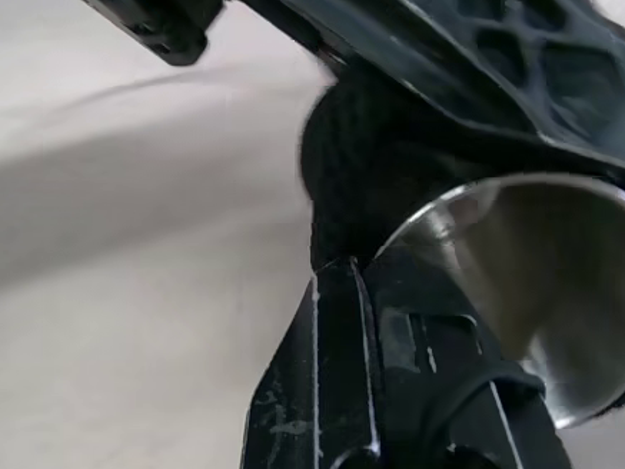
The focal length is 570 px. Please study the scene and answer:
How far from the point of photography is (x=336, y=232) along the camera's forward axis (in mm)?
94

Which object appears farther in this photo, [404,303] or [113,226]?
[113,226]

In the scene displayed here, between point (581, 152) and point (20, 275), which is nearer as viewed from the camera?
point (581, 152)

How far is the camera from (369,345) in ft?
0.215

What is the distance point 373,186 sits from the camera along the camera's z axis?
90 mm

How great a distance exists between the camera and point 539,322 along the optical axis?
108 mm

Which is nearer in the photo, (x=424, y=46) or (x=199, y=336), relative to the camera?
(x=424, y=46)

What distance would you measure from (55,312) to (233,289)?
50 mm

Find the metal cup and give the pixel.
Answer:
[547,283]

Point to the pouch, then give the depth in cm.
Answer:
(362, 160), 8.8 cm

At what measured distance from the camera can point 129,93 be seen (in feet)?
0.750

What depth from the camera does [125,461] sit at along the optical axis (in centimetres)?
12.7

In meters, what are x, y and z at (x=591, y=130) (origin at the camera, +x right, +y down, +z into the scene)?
(0.040, -0.015, 0.081)

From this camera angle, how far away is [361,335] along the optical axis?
0.067 m

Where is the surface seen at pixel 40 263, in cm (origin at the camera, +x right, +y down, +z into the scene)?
(-8.2, 0.9, 16.9)

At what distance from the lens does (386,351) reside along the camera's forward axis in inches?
2.56

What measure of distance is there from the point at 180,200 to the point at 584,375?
132mm

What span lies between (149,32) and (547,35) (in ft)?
0.198

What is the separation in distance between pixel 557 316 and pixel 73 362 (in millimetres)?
116
